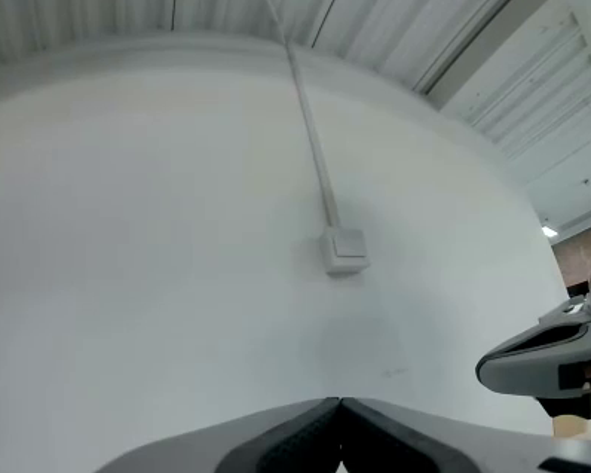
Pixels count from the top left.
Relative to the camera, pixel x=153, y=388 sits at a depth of 26.0 cm.
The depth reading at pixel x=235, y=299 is 36.1 cm.
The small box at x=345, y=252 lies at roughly 41.7 cm from the camera.
